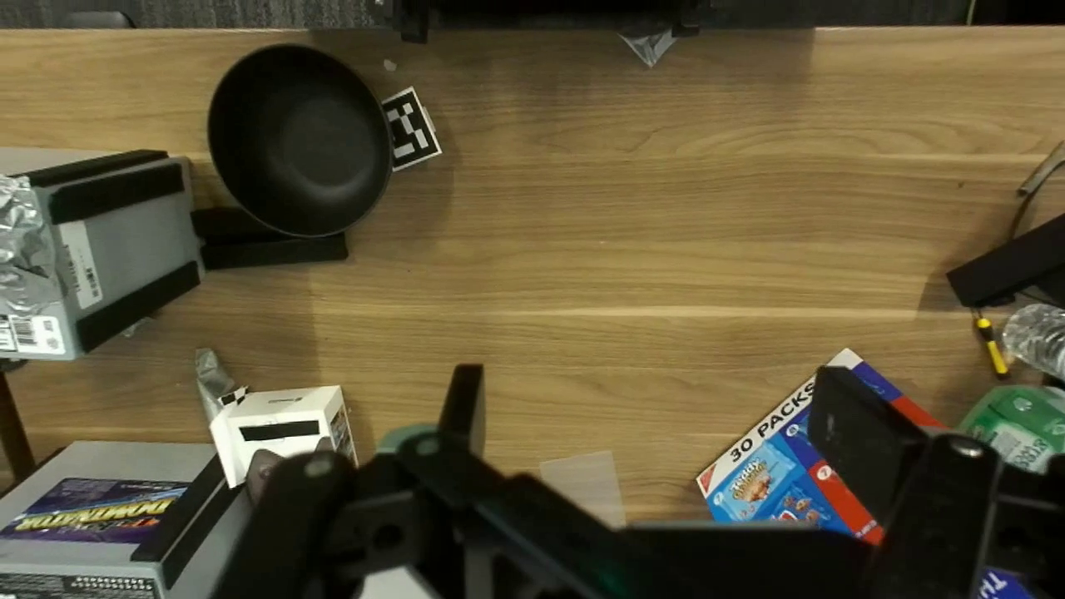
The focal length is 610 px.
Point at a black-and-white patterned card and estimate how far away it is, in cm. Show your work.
Position in the image: (416, 144)
Opposite edges: (396, 94), (418, 162)
Span in pixels = sqrt((418 - 396)**2 + (162 - 94)**2) = 71 px
Physical span ~ 6.9 cm
Depth = focal length * physical span / span in pixels = 610 * 6.9 / 71 = 59.3 cm
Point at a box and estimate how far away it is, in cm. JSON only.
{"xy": [279, 423], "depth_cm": 67.9}
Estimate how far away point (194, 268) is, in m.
0.650
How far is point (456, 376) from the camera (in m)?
0.152
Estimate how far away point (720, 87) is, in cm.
60.0
